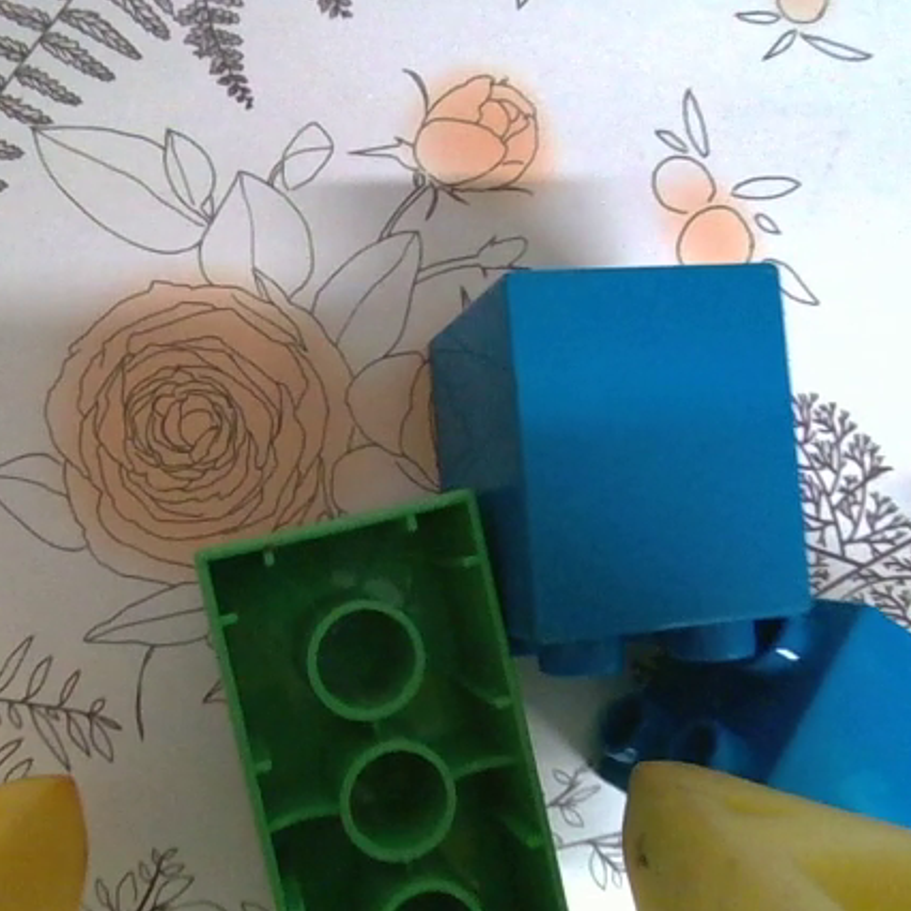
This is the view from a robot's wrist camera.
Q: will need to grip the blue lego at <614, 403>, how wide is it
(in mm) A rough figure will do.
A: about 41 millimeters
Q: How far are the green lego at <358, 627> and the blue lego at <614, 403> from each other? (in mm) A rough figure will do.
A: about 38 millimeters
